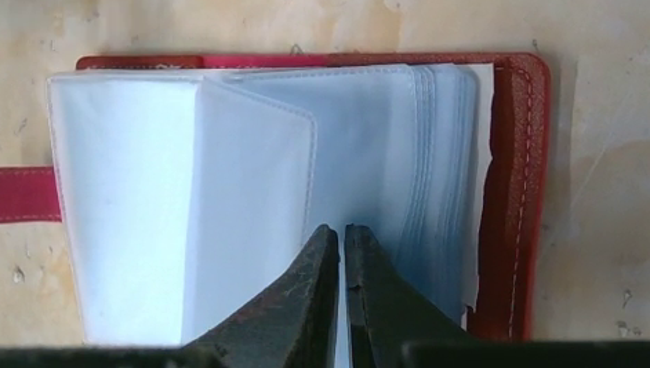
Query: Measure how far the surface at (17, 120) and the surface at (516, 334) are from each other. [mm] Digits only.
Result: 210
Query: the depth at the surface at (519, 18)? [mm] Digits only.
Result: 128
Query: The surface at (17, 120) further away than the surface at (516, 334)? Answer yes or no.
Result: yes
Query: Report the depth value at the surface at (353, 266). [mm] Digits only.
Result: 122
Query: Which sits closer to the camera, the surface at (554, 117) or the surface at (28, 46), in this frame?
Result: surface at (554, 117)
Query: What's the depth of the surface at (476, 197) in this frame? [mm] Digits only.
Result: 133
